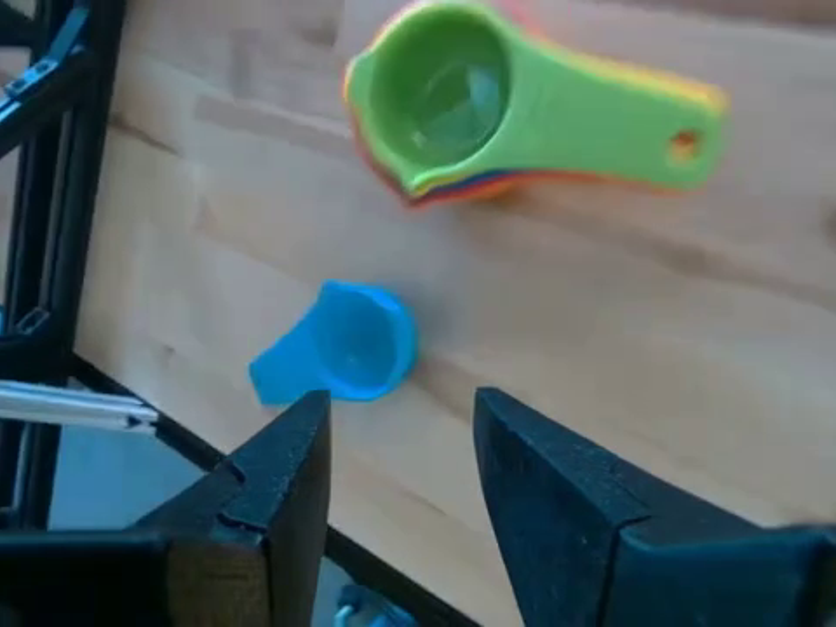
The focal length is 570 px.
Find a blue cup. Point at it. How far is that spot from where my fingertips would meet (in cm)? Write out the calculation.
Where the fingertips would meet: at (410, 411), depth ≈ 10.9 cm
Blue cup: at (340, 349), depth ≈ 31.1 cm
Forward = object depth − fingertip depth = 31.1 − 10.9 = 20.2 cm
Right of the fingertips ≈ -1.9 cm
Down from the fingertips ≈ 0.0 cm
Distance = √(forward² + right² + down²) = √(20.2² + (-1.9)² + 0.0²) = 20.3 cm
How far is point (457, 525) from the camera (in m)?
0.314
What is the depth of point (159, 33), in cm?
38.4
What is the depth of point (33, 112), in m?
0.372
